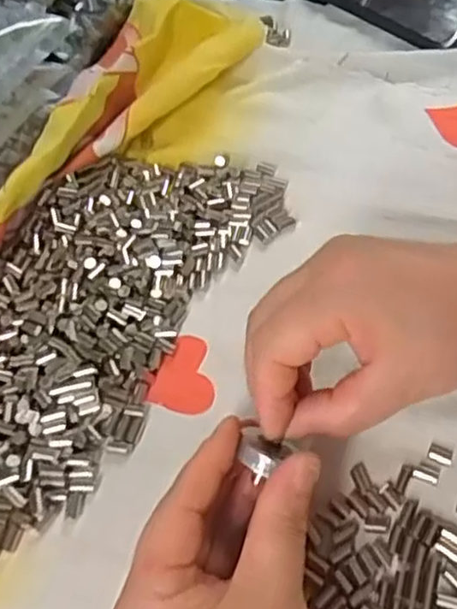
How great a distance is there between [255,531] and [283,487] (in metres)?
0.02

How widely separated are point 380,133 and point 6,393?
250 mm

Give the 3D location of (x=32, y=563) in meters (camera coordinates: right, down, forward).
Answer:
(-0.078, 0.105, 0.312)

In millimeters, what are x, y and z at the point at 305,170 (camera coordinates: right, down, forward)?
(47, -81, 386)

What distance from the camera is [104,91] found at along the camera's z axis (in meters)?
0.38

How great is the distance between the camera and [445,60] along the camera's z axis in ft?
1.33

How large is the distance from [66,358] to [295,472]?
148mm

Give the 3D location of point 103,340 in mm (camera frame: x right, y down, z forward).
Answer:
(-59, 16, 347)

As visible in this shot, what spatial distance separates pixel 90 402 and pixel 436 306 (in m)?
0.18

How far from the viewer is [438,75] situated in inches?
15.97

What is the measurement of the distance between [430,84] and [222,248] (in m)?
0.18

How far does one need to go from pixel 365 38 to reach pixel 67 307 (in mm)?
272

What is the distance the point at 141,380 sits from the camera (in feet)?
1.12

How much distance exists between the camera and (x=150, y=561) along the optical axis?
23.9 cm

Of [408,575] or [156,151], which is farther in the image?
[156,151]

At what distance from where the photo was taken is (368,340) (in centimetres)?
24.0

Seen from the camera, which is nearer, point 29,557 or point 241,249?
point 29,557

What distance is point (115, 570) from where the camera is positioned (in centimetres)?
30.5

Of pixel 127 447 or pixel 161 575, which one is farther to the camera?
pixel 127 447

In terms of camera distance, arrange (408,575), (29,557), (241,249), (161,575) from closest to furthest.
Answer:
1. (161,575)
2. (408,575)
3. (29,557)
4. (241,249)

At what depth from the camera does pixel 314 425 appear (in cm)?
26.0

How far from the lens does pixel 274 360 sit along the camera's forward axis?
0.24 metres

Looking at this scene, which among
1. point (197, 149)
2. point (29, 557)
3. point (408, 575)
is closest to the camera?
point (408, 575)
